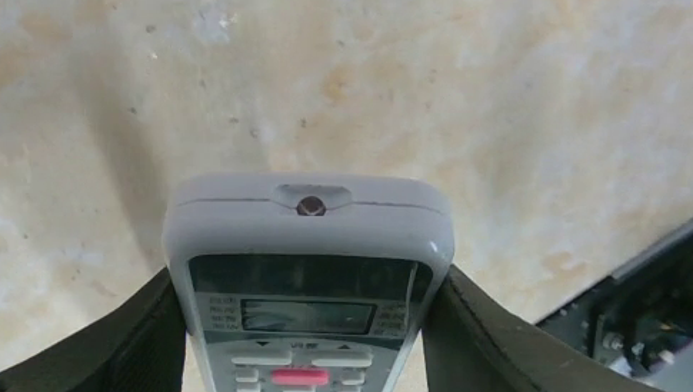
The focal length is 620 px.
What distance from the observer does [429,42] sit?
24.7 centimetres

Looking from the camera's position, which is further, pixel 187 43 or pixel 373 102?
pixel 373 102

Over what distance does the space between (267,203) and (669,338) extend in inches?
18.74

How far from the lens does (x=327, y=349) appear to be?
14.4 centimetres

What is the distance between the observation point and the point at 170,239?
0.360 feet

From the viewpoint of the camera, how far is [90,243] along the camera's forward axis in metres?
0.201

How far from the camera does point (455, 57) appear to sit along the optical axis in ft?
0.847

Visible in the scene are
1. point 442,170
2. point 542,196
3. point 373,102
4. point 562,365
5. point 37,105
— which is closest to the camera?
point 562,365

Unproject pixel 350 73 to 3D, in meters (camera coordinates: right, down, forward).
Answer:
(0.001, -0.046, 0.232)

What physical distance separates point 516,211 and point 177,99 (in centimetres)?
20.2

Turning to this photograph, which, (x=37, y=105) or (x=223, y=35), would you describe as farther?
(x=223, y=35)

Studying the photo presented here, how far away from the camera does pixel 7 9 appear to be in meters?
0.158

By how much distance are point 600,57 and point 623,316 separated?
0.215 m

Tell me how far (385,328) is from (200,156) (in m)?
0.104

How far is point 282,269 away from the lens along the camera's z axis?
0.379ft

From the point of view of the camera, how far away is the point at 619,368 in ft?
1.580

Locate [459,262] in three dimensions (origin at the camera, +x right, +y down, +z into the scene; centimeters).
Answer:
(5.8, 3.4, 32.3)

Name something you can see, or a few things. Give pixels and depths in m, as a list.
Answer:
- remote control (307, 229): 0.109 m
